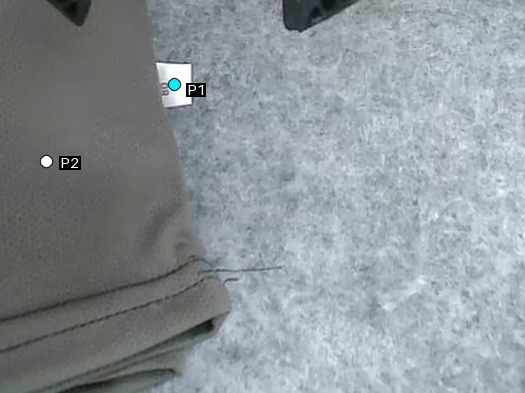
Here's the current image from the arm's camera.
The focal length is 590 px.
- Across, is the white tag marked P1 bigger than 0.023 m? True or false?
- False.
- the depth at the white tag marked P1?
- It's about 0.195 m away.
